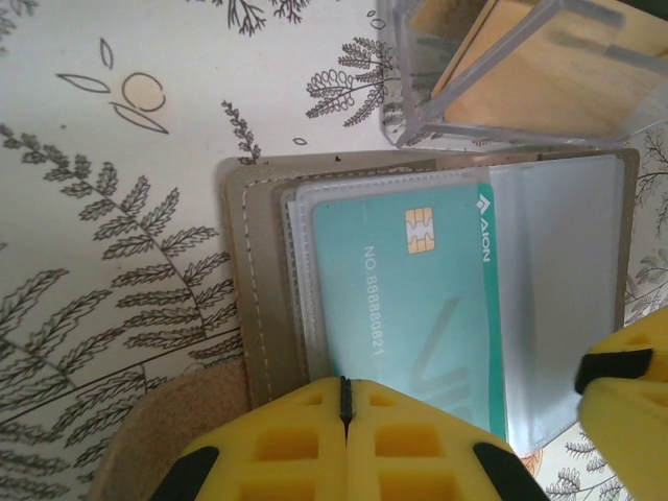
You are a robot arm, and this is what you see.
Which lies at a shorter distance from the camera: the spot at pixel <33, 100> or the spot at pixel <532, 53>?
the spot at pixel <33, 100>
Which lies at a shorter distance from the camera: the spot at pixel <651, 475> or the spot at pixel <487, 111>?
the spot at pixel <651, 475>
How far is the teal-green credit card at <418, 303> from me, looking through this camera in centimetres?
about 10.3 cm
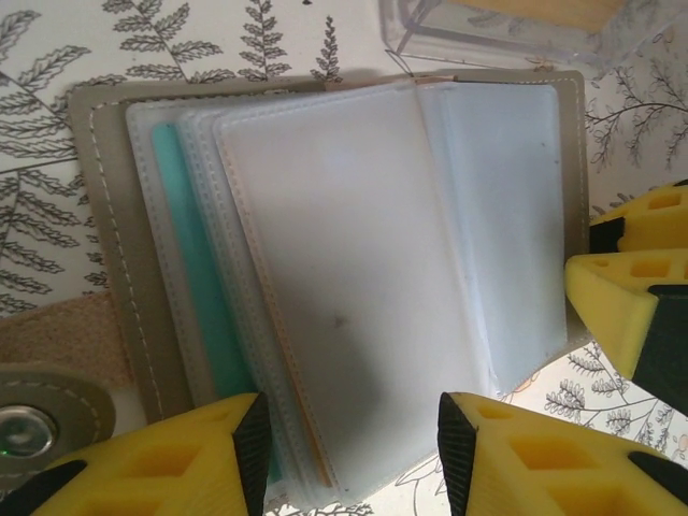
How far is the spot at pixel <199, 113> from me, looking through this camera in centimetres?
about 8.7 cm
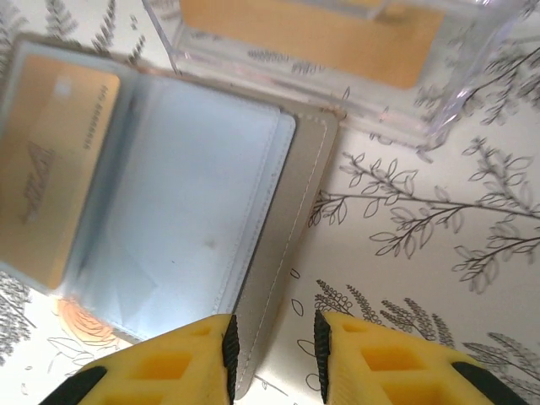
How far is the card holder at <295, 219> from me, looking through this camera in centimetres?
about 11.6 cm
